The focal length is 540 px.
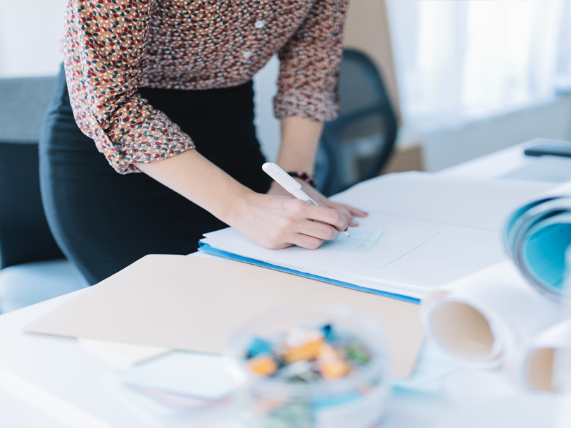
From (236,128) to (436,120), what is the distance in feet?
6.29

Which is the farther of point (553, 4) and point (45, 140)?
point (553, 4)

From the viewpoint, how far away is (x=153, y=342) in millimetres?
481

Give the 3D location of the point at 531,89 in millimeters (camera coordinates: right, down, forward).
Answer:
(1595, -809, 3496)

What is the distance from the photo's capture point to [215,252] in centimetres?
69

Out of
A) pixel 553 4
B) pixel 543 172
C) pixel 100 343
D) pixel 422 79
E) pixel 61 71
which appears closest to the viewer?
pixel 100 343

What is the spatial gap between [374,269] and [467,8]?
2.52 meters

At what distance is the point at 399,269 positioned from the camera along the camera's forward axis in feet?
1.97

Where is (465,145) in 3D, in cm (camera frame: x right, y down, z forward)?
(104, -40, 313)

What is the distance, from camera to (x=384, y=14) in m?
2.45

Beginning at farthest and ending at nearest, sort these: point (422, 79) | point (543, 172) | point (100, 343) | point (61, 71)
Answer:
point (422, 79), point (543, 172), point (61, 71), point (100, 343)

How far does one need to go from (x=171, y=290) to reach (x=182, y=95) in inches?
19.7

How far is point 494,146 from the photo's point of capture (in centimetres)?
340

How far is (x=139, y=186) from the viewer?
39.0 inches

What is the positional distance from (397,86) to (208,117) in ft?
5.78

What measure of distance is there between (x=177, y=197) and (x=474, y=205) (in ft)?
1.73

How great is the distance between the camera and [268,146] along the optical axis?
74.9 inches

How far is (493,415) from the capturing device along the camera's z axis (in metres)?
0.40

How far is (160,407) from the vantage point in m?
0.40

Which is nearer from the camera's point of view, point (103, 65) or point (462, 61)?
point (103, 65)

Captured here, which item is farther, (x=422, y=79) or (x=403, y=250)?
(x=422, y=79)

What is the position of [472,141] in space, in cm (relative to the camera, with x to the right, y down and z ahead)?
(110, -43, 317)

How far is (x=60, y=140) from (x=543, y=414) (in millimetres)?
872
